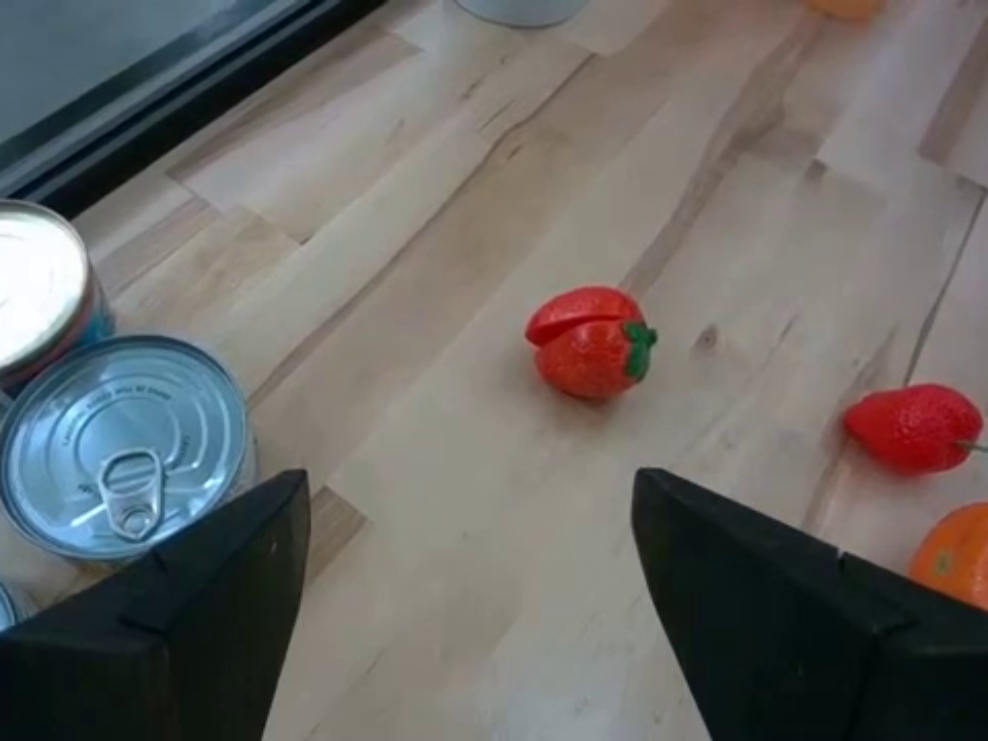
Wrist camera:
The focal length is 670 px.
### Would the NumPy slice img[:, :img.shape[1] // 2] include the strawberry located at (914, 429)?
a: yes b: no
b

### If a vertical line through the gripper splits the frame and I delete the piece lacking the small red tomato located at (589, 344), is it the left or right piece that gets deleted?
a: right b: left
b

### If the gripper moved sideways into the strawberry located at (914, 429), which side of the gripper, right or left, would trail behind the contact, as the camera sees it?
a: left b: right
a

